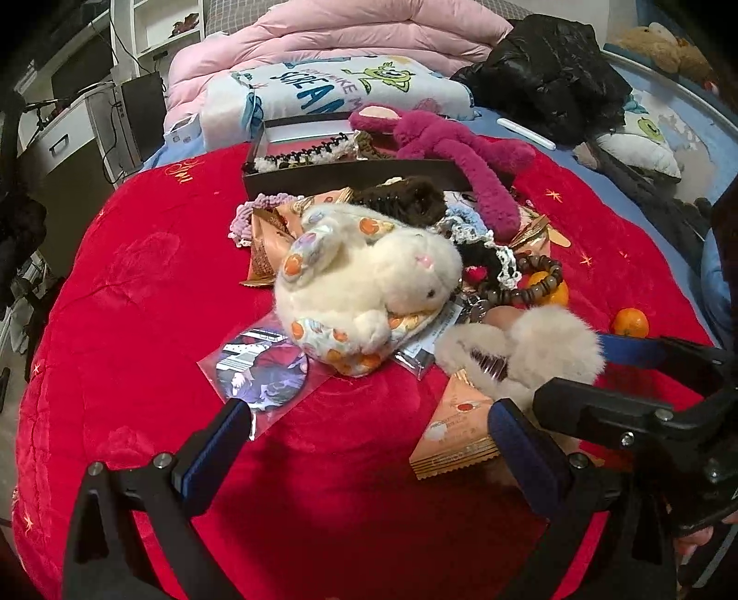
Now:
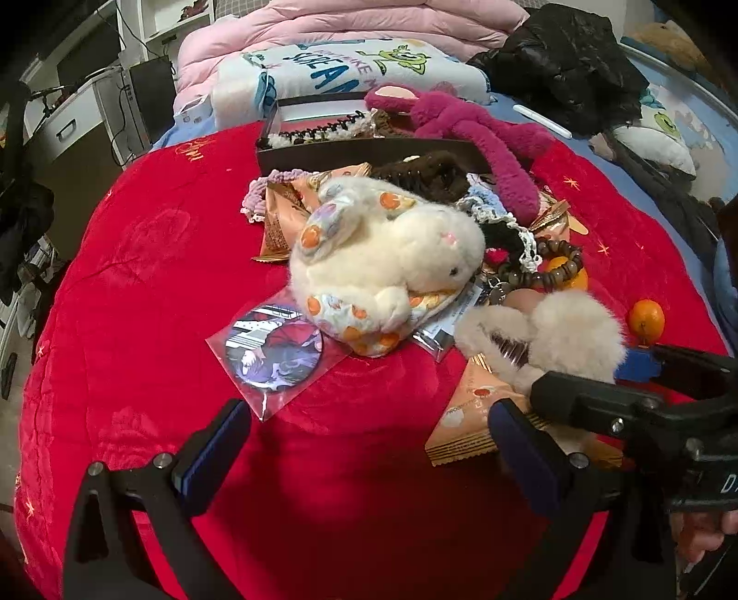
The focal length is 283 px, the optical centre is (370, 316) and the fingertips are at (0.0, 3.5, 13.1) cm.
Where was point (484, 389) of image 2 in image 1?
[467, 403]
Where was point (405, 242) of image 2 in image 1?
[383, 267]
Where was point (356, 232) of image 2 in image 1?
[337, 258]
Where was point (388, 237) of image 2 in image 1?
[367, 262]
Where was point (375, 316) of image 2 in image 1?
[355, 339]
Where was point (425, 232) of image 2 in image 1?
[401, 256]
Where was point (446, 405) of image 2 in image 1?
[429, 420]
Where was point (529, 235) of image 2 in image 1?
[508, 253]
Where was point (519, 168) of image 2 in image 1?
[499, 185]
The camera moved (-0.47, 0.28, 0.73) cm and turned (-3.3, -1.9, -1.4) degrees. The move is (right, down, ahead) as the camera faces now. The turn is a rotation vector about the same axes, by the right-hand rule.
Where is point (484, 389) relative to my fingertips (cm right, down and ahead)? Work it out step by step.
Match in image 1: (467, 403)
Lens distortion: too large to triangulate
Estimated depth: about 11.7 cm
Right of the camera: about 5.1 cm
Down from the camera: about 3.3 cm
Offset = (right, down, depth) - fingertips = (5.1, 3.3, 11.7) - (0.0, 3.5, 13.1) = (5.1, -0.2, -1.4) cm
Between the fingers? no
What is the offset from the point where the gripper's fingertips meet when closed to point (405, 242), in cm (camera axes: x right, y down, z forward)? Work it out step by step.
Match in image 1: (383, 267)
Lens distortion: small
Corrected for the turn = (383, 267) rotated by (3.3, 1.9, 1.4) degrees = (394, 250)
Parallax in x = 394 - 405 = -11 px
Pixels from centre = 394 - 370 = 24 px
Depth = (focal length * move right - pixels from centre * move ahead) / parallax = (283 * (-0.47) - 24 * 0.73) / (-11) = (-133.01 - 17.52) / (-11) = -150.53 / (-11) = 13.7 cm
Right of the camera: about 1.8 cm
Down from the camera: about -3.7 cm
Offset = (right, down, depth) - fingertips = (1.8, -3.7, 13.7) - (0.0, 3.5, 13.1) = (1.8, -7.2, 0.6) cm
Between the fingers? no
